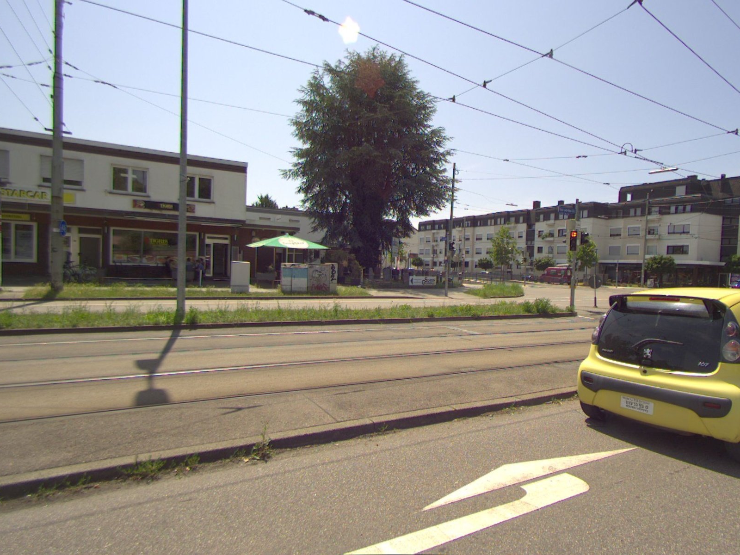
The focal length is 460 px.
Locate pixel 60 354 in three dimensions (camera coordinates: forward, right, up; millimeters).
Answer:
(7106, -4611, -1114)

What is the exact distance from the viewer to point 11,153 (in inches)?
891

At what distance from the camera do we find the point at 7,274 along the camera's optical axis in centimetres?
2342

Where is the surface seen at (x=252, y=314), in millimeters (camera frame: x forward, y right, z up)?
(11093, -2798, -844)

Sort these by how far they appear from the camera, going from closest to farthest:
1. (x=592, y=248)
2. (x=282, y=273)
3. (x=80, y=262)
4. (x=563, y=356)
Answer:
1. (x=563, y=356)
2. (x=282, y=273)
3. (x=80, y=262)
4. (x=592, y=248)

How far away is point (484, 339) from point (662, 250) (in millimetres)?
67061

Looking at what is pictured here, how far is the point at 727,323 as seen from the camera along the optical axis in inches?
147

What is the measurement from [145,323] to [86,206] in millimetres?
17916

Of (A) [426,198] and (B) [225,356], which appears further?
(A) [426,198]

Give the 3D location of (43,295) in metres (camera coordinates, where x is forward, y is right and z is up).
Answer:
(17.06, -11.66, -0.62)

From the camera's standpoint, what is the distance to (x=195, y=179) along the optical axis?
26.4m

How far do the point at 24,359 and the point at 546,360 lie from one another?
310 inches

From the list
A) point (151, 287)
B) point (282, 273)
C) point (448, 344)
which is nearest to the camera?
point (448, 344)

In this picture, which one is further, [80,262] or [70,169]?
[80,262]

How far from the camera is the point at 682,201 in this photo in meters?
61.1

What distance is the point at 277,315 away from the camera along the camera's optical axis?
36.3ft

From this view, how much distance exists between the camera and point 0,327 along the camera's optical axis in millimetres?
8553

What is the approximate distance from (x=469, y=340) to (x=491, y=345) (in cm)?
60

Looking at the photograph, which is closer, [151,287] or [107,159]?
[151,287]

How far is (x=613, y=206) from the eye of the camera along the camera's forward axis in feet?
230

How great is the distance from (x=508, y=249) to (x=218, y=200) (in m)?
59.4

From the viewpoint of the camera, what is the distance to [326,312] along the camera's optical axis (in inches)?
468

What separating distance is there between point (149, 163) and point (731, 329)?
26.9 m
